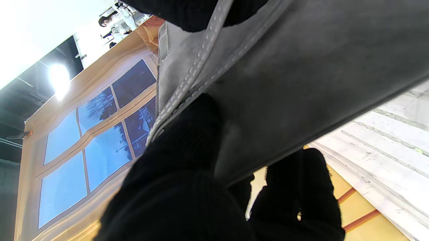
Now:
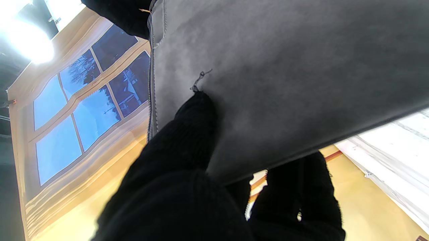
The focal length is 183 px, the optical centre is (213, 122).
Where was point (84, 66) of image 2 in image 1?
[102, 102]
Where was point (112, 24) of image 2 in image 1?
[133, 65]
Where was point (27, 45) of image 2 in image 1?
[53, 78]
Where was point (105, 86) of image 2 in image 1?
[120, 123]
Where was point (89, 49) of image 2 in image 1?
[109, 87]
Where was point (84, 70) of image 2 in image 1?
[102, 106]
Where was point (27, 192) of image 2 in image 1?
[23, 235]
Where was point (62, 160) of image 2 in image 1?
[66, 200]
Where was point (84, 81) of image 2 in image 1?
[100, 117]
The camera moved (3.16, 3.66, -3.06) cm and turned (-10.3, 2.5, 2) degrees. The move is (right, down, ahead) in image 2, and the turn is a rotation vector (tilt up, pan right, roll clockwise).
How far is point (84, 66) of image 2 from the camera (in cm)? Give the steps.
Match in image 1: (102, 102)
Lens distortion: small
Corrected for the turn = (102, 102) rotated by (10.3, -2.5, -2) degrees = (85, 71)
Parallax in y = 71 - 66 = 5 px, too small to triangulate
Depth ≈ 86.8 cm
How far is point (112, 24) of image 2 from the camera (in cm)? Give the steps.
Match in image 1: (133, 65)
Lens distortion: small
Corrected for the turn = (133, 65) rotated by (10.3, -2.5, -2) degrees = (114, 28)
Parallax in y = 28 - 24 = 4 px, too small to triangulate
Depth ≈ 90.8 cm
